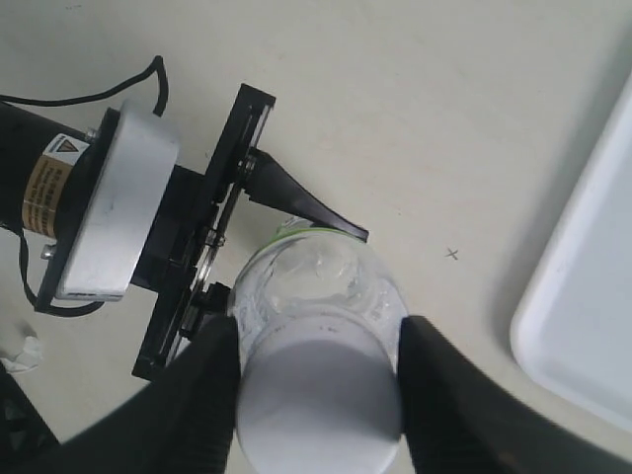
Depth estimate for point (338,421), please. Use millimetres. 92 mm
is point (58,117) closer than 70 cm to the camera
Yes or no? yes
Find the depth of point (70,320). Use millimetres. 406 mm
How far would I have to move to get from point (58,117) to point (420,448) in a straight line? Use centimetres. 45.9 cm
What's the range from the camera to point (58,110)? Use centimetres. 43.7 cm
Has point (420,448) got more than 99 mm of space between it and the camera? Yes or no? no
